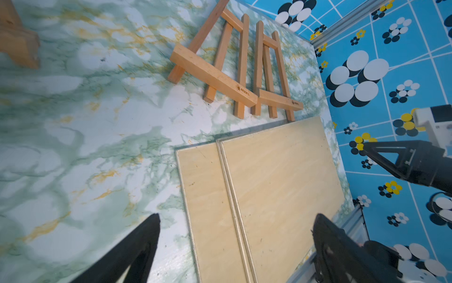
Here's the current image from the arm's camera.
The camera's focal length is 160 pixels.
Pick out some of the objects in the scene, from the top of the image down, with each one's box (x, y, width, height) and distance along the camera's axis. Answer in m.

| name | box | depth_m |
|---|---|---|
| small wooden easel | [168, 0, 89, 119] | 0.313 |
| small wooden easel | [251, 21, 52, 100] | 0.486 |
| light wooden board | [170, 43, 88, 64] | 0.279 |
| light wooden board | [222, 117, 122, 166] | 0.418 |
| light wooden board | [176, 143, 71, 140] | 0.283 |

